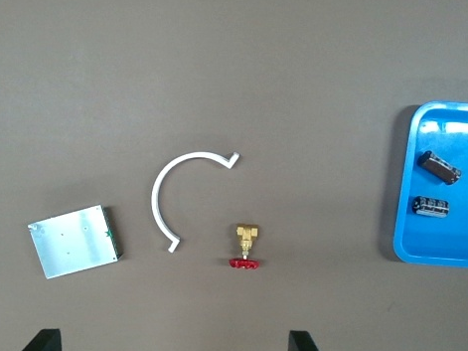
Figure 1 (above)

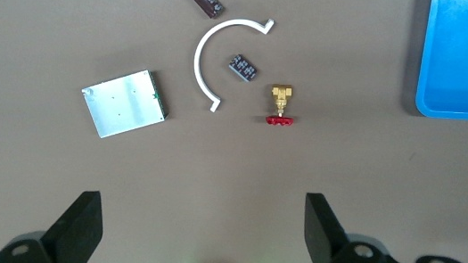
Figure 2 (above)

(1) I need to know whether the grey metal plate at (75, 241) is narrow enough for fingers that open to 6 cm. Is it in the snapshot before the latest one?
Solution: No.
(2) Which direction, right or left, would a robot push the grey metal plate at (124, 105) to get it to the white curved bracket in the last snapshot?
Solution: right
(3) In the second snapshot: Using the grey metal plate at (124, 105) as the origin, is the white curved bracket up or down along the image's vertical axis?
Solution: up
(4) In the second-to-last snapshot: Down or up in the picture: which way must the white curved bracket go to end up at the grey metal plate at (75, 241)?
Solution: down
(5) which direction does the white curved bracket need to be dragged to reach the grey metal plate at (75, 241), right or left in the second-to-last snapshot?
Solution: left
